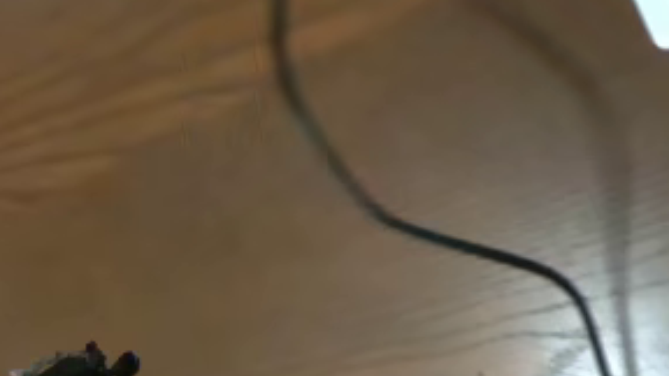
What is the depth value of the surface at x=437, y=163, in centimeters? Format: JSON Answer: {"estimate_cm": 37.8}
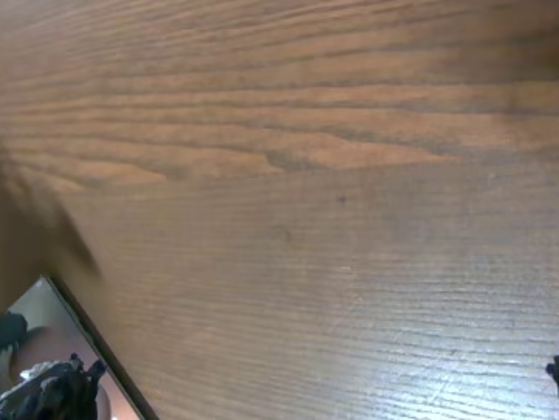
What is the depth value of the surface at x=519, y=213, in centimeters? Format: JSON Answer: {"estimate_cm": 21.5}
